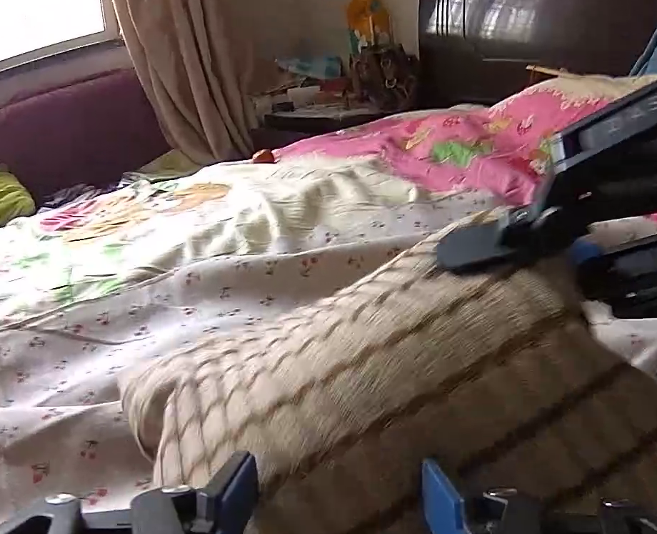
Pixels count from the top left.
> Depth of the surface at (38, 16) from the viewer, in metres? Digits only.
1.86
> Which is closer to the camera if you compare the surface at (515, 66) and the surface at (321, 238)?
surface at (321, 238)
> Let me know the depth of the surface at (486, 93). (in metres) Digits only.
1.21
